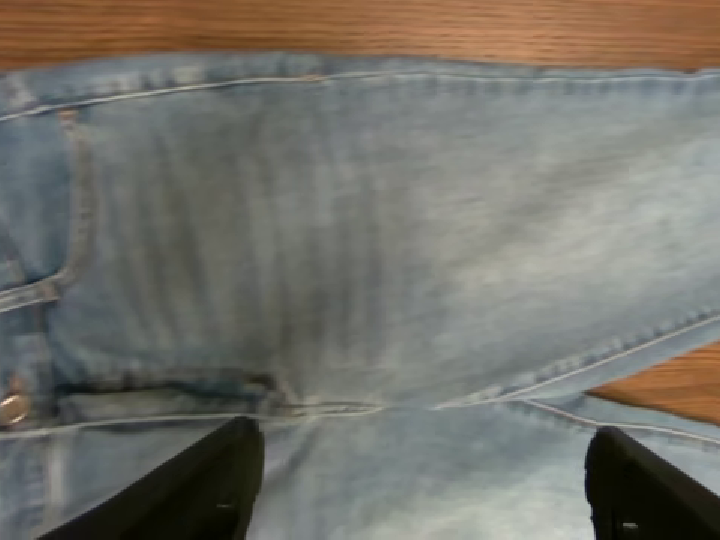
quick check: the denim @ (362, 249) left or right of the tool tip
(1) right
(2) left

2

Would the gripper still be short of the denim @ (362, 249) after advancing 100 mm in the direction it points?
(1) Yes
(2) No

1

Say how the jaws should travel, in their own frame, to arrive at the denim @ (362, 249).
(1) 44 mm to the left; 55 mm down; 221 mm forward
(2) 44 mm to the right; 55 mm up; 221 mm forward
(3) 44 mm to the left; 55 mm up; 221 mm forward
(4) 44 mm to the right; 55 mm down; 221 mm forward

1

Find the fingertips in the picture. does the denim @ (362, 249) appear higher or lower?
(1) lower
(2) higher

2

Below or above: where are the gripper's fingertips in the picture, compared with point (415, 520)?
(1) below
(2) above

2

